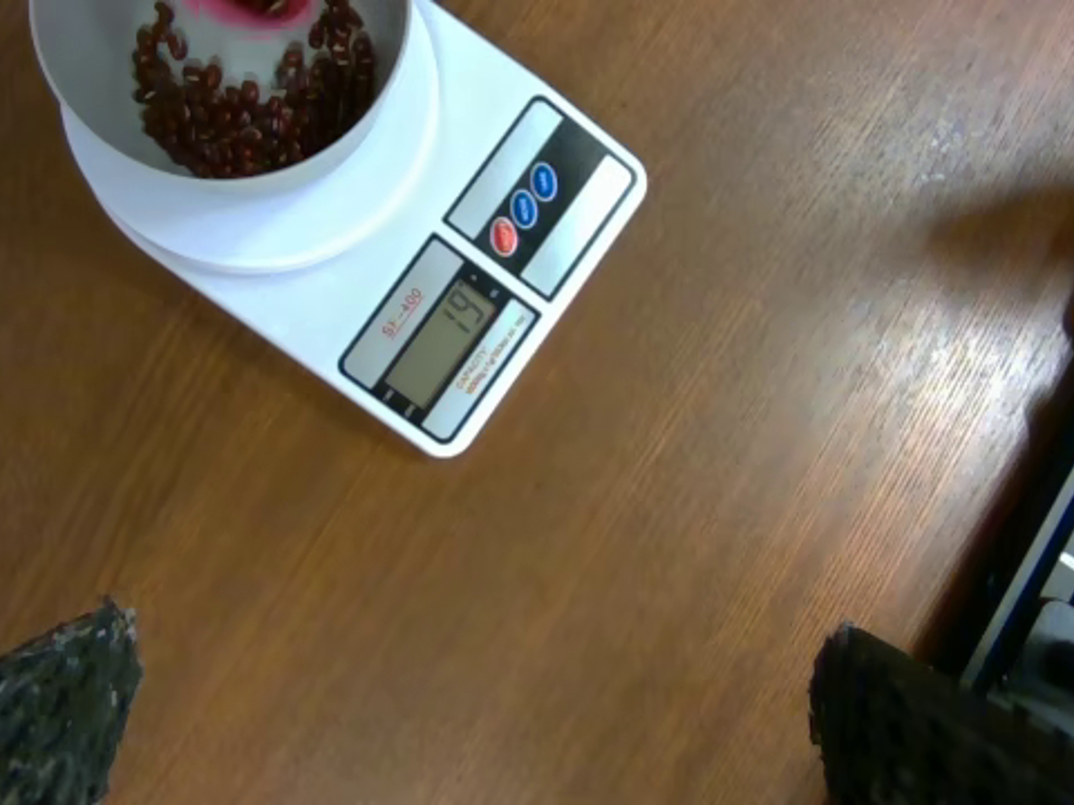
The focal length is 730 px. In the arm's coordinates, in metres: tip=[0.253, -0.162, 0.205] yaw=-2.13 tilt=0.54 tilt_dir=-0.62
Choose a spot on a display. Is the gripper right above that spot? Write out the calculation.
Display: pixel (453, 327)
Where the gripper would land: (463, 524)
Error right in the picture ≈ -0.005 m
Error up in the picture ≈ 0.082 m
Picture right, in the arm's axes = (cos(yaw), sin(yaw)) = (cos(-2.13), sin(-2.13)) = (-0.531, -0.848)
Picture up, in the arm's axes = (-sin(yaw), cos(yaw)) = (0.848, -0.531)
Move = error right * picture right + error up * picture up = -0.005 * (-0.531, -0.848) + 0.082 * (0.848, -0.531) = (0.072, -0.039) m
Target = tip + move = (0.253, -0.162) + (0.072, -0.039) = (0.325, -0.201) m
Distance to move = sqrt(0.072^2 + (-0.039)^2) = 0.082 m
Lined up (within 0.02 m)? 0.082 >= 0.02, so no
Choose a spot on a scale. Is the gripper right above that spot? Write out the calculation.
Scale: pixel (403, 269)
Where the gripper would land: (463, 524)
Error right in the picture ≈ -0.025 m
Error up in the picture ≈ 0.104 m
Picture right, in the arm's axes = (cos(yaw), sin(yaw)) = (cos(-2.13), sin(-2.13)) = (-0.531, -0.848)
Picture up, in the arm's axes = (-sin(yaw), cos(yaw)) = (0.848, -0.531)
Move = error right * picture right + error up * picture up = -0.025 * (-0.531, -0.848) + 0.104 * (0.848, -0.531) = (0.101, -0.034) m
Target = tip + move = (0.253, -0.162) + (0.101, -0.034) = (0.354, -0.196) m
Distance to move = sqrt(0.101^2 + (-0.034)^2) = 0.107 m
Lined up (within 0.02 m)? 0.107 >= 0.02, so no
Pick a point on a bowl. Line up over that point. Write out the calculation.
Bowl: pixel (245, 54)
Where the gripper would land: (463, 524)
Error right in the picture ≈ -0.085 m
Error up in the picture ≈ 0.179 m
Picture right, in the arm's axes = (cos(yaw), sin(yaw)) = (cos(-2.13), sin(-2.13)) = (-0.531, -0.848)
Picture up, in the arm's axes = (-sin(yaw), cos(yaw)) = (0.848, -0.531)
Move = error right * picture right + error up * picture up = -0.085 * (-0.531, -0.848) + 0.179 * (0.848, -0.531) = (0.197, -0.023) m
Target = tip + move = (0.253, -0.162) + (0.197, -0.023) = (0.450, -0.185) m
Distance to move = sqrt(0.197^2 + (-0.023)^2) = 0.198 m
Lined up to begin with (within 0.02 m)? 0.198 >= 0.02, so no
